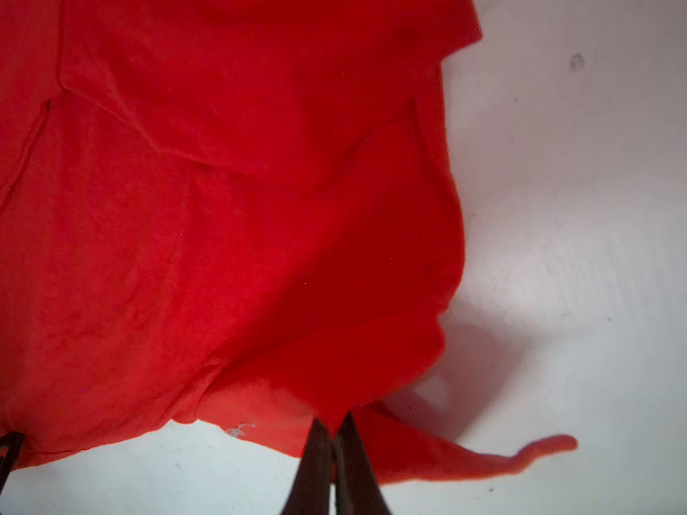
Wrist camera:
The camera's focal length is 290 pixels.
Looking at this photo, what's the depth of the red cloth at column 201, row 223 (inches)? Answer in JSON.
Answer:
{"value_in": 6.9}
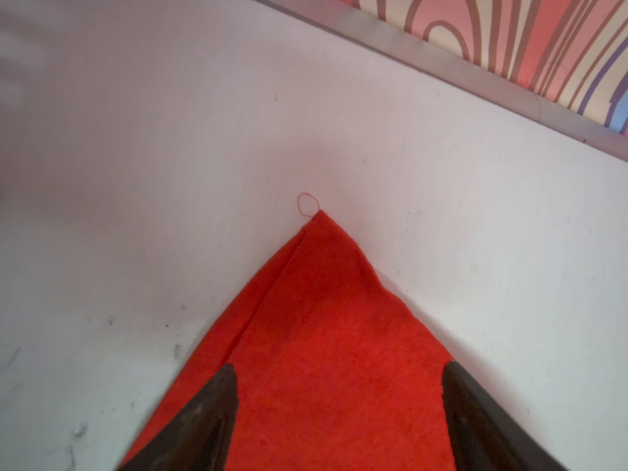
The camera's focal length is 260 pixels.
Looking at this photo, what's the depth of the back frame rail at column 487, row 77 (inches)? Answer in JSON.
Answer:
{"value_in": 7.0}
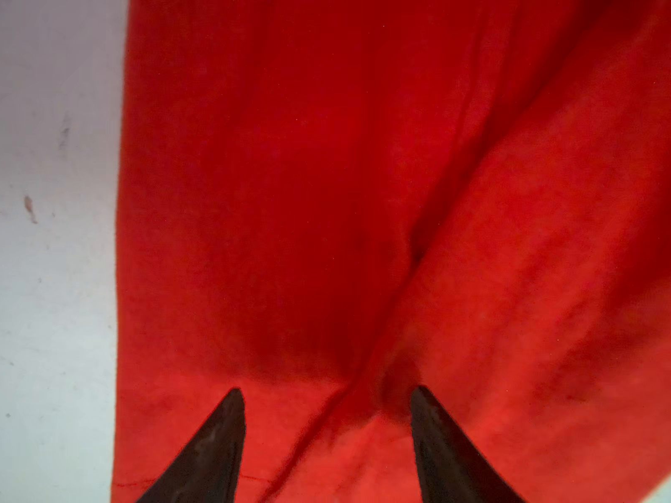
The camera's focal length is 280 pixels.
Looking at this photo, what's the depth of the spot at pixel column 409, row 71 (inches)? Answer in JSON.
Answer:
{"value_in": 3.3}
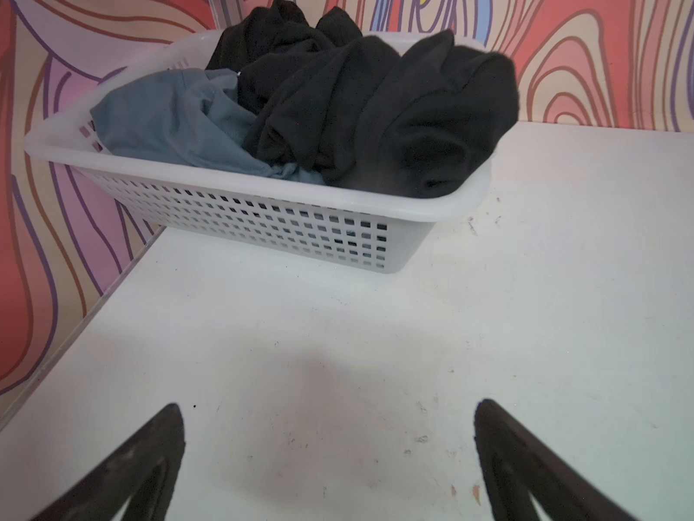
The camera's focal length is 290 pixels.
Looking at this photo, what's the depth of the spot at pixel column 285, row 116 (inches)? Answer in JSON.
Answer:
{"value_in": 7.2}
